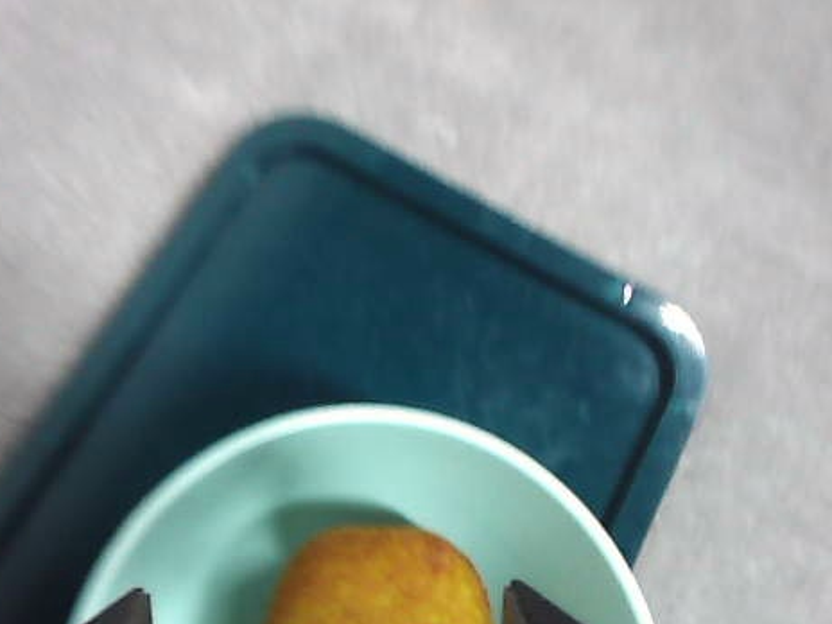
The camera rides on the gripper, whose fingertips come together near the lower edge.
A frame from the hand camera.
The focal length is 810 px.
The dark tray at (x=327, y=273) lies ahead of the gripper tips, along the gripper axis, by 6 inches.
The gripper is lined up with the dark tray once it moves 0 inches left and 1 inch up.
